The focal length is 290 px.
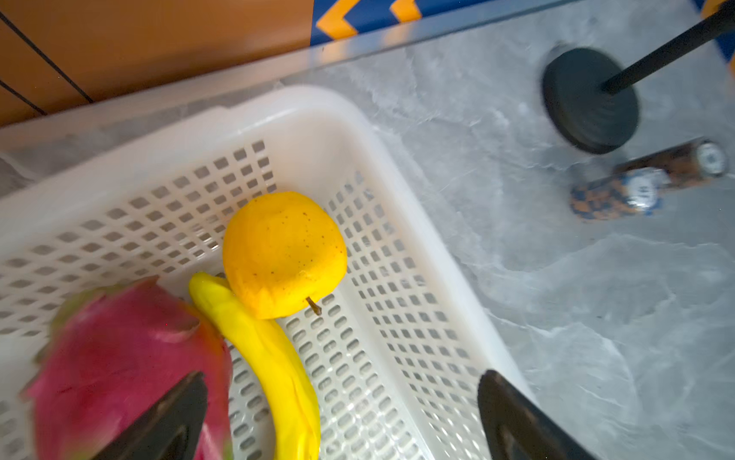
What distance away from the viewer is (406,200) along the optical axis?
149 millimetres

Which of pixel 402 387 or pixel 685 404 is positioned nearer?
pixel 402 387

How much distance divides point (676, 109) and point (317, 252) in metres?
0.486

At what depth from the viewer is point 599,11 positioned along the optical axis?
38.0cm

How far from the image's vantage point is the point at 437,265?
0.149 metres

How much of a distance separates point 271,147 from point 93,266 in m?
0.110

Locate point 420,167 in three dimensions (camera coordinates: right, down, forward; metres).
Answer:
(0.048, -0.056, 0.277)

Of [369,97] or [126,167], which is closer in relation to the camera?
[126,167]

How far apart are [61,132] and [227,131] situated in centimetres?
18.2

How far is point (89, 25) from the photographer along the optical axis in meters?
0.175

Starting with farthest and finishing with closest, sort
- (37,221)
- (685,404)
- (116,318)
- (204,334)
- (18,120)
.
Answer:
1. (685,404)
2. (18,120)
3. (204,334)
4. (116,318)
5. (37,221)

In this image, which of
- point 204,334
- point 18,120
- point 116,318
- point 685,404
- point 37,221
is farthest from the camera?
point 685,404

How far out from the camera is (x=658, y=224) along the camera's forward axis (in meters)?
0.344

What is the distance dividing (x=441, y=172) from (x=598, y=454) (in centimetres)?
27.2

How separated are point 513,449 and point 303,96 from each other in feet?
0.497

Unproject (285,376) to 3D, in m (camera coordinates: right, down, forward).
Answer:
(-0.052, 0.086, 0.179)

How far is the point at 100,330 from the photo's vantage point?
12.3 centimetres

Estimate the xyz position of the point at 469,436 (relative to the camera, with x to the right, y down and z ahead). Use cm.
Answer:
(6.4, 12.2, 19.2)

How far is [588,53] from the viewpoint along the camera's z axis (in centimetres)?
33.7

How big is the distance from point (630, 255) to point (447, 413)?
27.0 centimetres

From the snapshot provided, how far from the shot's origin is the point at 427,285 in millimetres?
159

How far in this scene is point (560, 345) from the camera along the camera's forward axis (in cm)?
28.6

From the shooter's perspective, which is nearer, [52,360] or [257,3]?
[52,360]
